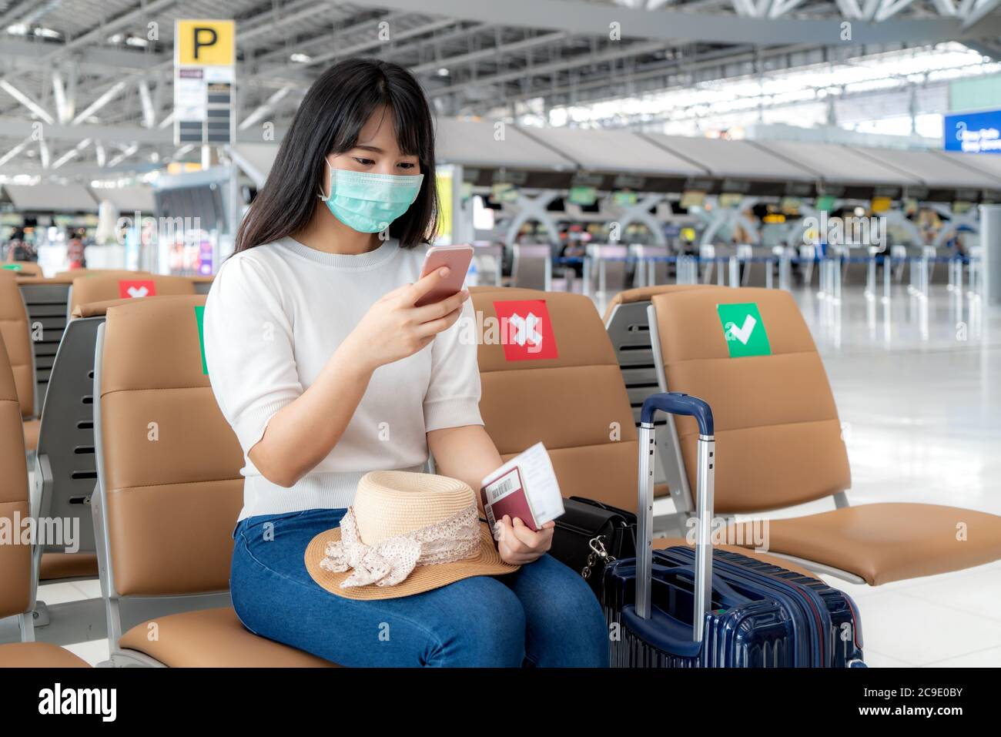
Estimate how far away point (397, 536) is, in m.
1.33
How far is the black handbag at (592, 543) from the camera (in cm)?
166.8
